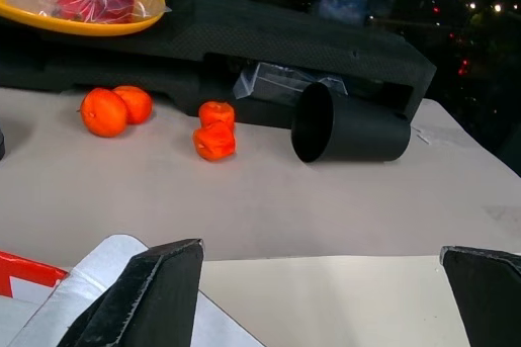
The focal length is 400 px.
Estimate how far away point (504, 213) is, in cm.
44.2
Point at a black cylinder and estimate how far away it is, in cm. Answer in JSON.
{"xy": [337, 127], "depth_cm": 38.8}
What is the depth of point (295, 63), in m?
0.39
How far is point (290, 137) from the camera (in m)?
0.43
